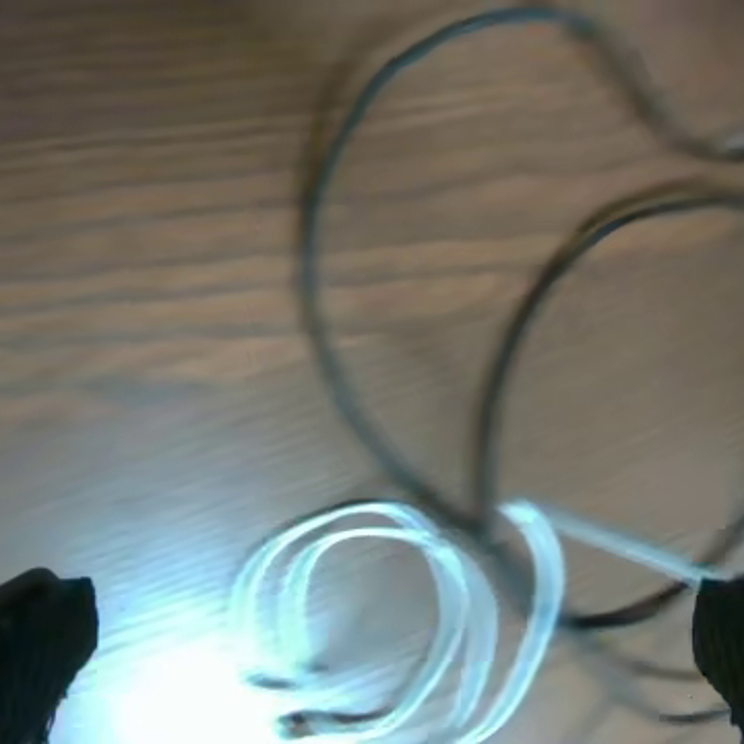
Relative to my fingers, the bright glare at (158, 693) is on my left.
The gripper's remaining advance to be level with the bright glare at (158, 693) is 9.6 cm.
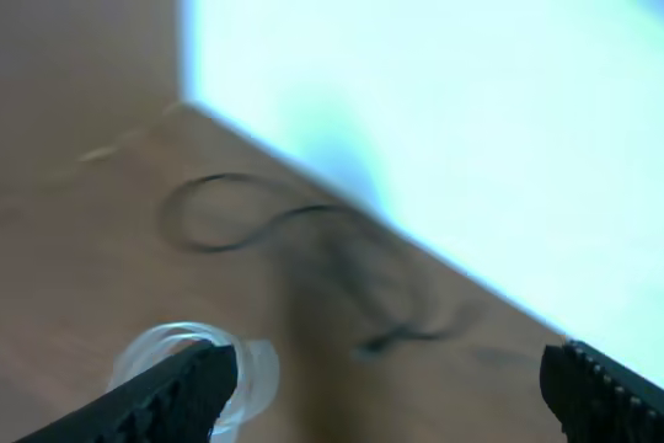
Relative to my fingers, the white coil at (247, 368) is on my left.
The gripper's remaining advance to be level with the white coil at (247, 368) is 21.9 cm.
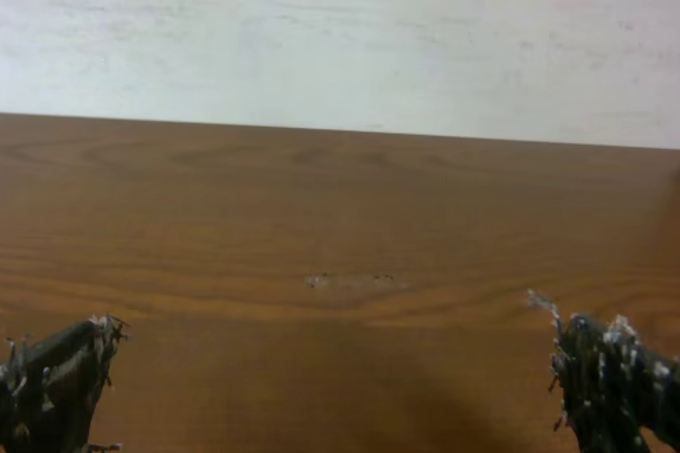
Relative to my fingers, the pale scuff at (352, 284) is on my right.
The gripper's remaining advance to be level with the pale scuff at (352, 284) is 22.7 cm.
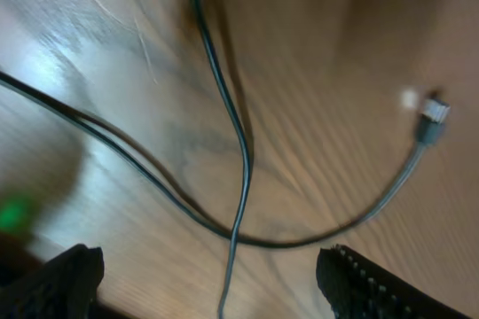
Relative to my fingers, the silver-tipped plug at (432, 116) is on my right.
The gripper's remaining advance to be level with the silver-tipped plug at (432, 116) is 11.7 cm.
